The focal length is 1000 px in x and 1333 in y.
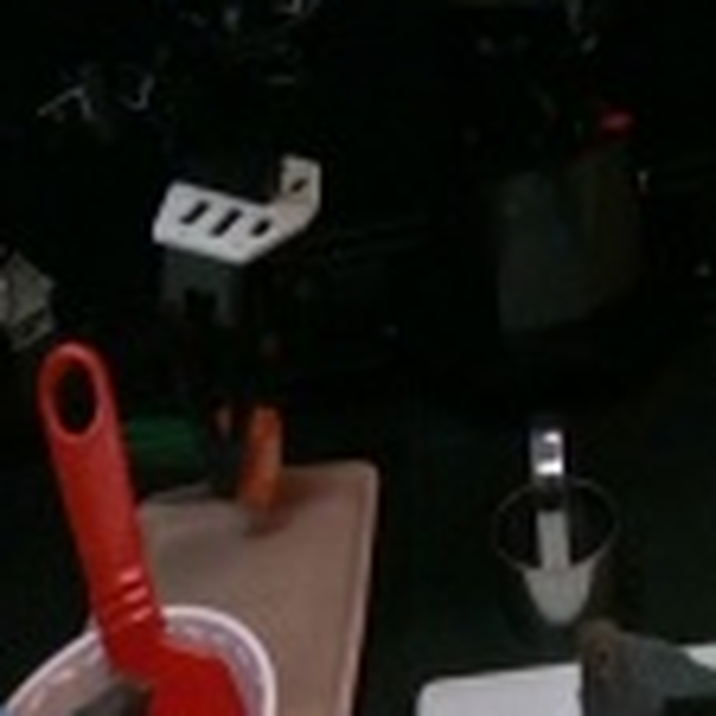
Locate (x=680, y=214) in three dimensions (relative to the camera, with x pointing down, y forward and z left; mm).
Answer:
(-74, 723, -227)

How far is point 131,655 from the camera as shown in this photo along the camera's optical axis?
0.327m

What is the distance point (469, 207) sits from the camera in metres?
0.624

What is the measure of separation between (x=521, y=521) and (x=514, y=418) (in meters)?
0.117

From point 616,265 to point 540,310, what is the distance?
0.050 m

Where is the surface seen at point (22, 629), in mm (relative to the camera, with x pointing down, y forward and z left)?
(110, 527, 183)

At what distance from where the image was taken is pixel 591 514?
0.462 m

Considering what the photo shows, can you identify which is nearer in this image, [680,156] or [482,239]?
[482,239]

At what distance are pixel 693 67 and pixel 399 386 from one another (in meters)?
0.332

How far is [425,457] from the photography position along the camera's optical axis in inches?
22.60

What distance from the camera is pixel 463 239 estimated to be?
0.633m

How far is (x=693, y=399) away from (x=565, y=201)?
11.4 centimetres

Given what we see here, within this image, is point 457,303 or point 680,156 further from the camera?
point 680,156

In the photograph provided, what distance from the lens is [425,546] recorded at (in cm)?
51.4

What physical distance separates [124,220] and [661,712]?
0.738 meters

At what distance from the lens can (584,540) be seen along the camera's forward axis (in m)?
0.461

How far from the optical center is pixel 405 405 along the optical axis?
0.620 metres

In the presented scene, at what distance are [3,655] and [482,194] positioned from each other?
340mm

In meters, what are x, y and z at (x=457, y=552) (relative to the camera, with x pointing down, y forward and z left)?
(0.075, 0.505, -0.050)

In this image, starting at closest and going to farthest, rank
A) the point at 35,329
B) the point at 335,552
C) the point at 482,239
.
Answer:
the point at 335,552 < the point at 482,239 < the point at 35,329

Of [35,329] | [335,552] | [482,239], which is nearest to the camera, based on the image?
[335,552]

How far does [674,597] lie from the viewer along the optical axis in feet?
1.489
